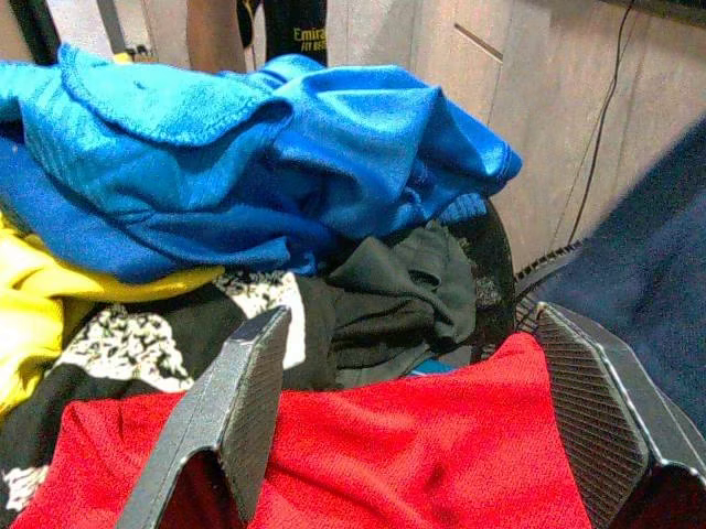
1. Please tell me the depth of the point at (451, 207) as seen from the camera. Answer in centimetres. Reply in plain English.
The point at (451, 207) sits about 29.8 centimetres away.
2. Give me the direct distance from the point at (374, 219) to the point at (31, 475). Answer in centimetres. Reply in plain English.
roughly 17.7 centimetres
3. What's the depth of the point at (374, 219) in this frame in centimetres? Reply in plain English.
It's about 24.5 centimetres away.
4. Measure the point at (404, 363) to the point at (564, 412), straight line. Answer in centimetres. Reply in plain English.
It's about 15.1 centimetres.
5. Which would the camera see as farther away: the point at (662, 29) or the point at (564, 412)? Reply in plain English.
It would be the point at (662, 29).
6. Estimate the distance between the camera and the point at (404, 363). Answer in centimetres. Reply in plain English.
Roughly 24.1 centimetres.
